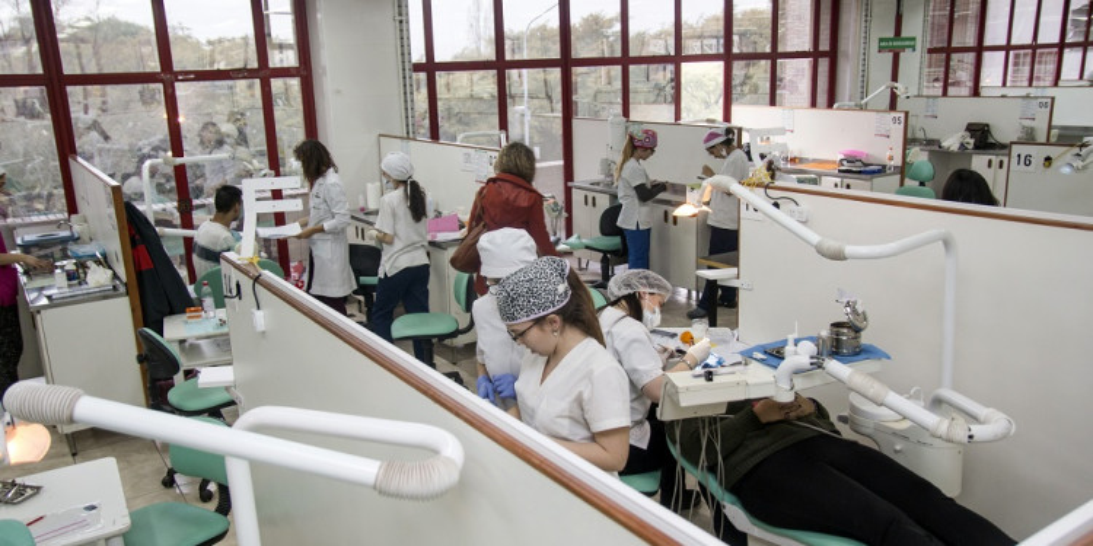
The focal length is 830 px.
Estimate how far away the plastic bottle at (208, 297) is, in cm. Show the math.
Edges: (203, 281), (210, 317)
Actual span ≈ 19.0 cm
Span in pixels = sqrt((210 - 203)^2 + (317 - 281)^2) = 37 px
Depth = focal length * actual span / span in pixels = 830 * 19.0 / 37 = 426.2 cm
